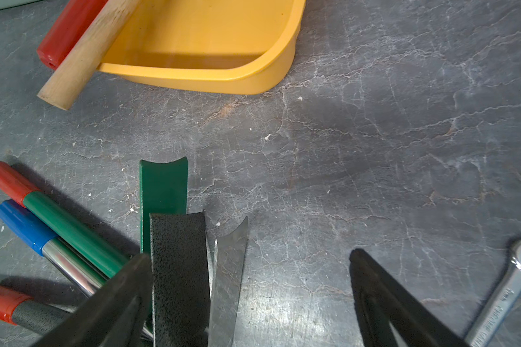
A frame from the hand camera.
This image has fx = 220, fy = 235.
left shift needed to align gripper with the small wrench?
nope
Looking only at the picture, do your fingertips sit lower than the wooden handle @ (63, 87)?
yep
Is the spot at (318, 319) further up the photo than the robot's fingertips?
nope
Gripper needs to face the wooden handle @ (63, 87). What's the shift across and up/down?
0.159m to the left, 0.047m up
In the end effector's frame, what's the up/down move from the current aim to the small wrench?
0.068m down
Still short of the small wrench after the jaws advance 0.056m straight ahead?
nope
